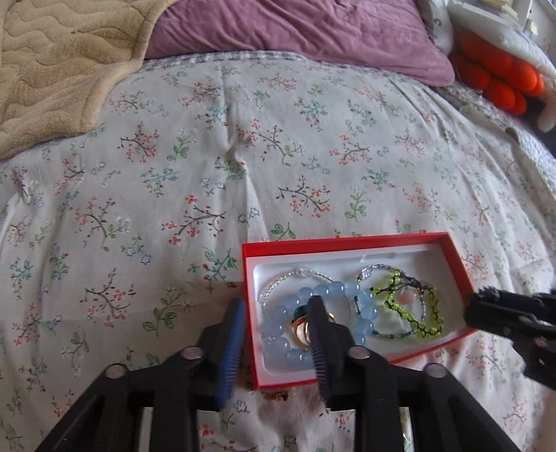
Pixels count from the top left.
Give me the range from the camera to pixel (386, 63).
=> ~477 mm.
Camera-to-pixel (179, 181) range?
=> ~253 mm.
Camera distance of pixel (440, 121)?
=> ~357 mm.
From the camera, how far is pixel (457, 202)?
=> ~289 mm.
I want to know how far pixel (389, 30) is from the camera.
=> ~441 mm.
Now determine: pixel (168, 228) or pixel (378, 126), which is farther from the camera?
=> Pixel (378, 126).
